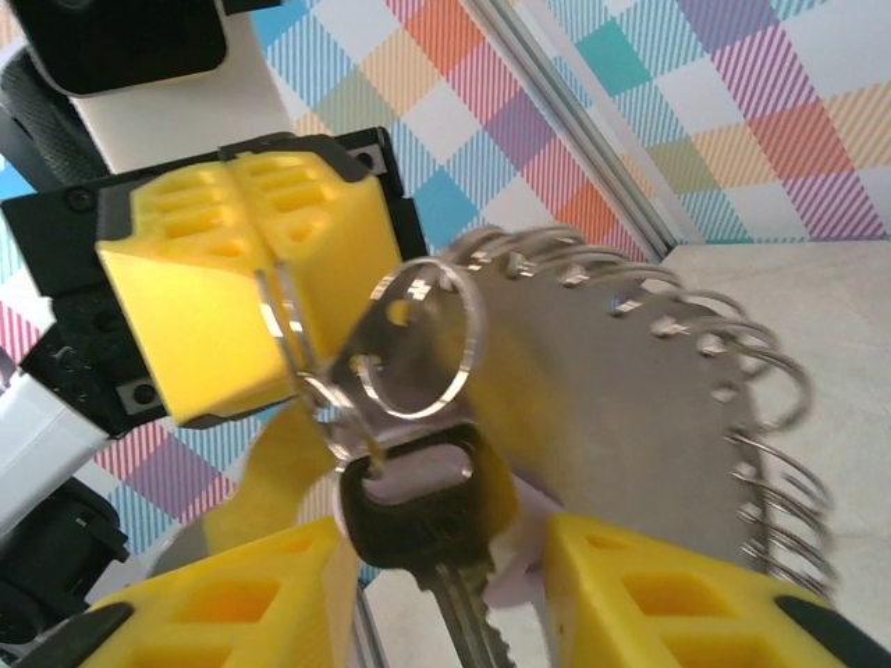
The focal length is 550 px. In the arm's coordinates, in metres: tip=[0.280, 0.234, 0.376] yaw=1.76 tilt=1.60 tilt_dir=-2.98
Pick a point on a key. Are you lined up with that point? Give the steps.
Key: at (419, 515)
Where the gripper would land if lowered vertically: (447, 542)
Gap right in the image ~ 0.006 m (measured in the arm's xy plane; from this camera angle, the point appears left of the landing spot)
Gap up in the image ~ -0.008 m (measured in the arm's xy plane; from this camera angle, the point appears above the landing spot)
Image right, in the arm's axes = (cos(yaw), sin(yaw)) = (cos(1.76), sin(1.76)) = (-0.188, 0.982)
Image up, in the arm's axes = (-sin(yaw), cos(yaw)) = (-0.982, -0.188)
Move = gap right * image right + gap up * image up = 0.006 * (-0.188, 0.982) + (-0.008) * (-0.982, -0.188) = (0.007, 0.007) m
Goal = tip + move = (0.280, 0.234) + (0.007, 0.007) = (0.287, 0.241) m
Length of the move = sqrt(0.007**2 + 0.007**2) = 0.010 m
Lined up (within 0.02 m)? 0.010 < 0.02, so yes
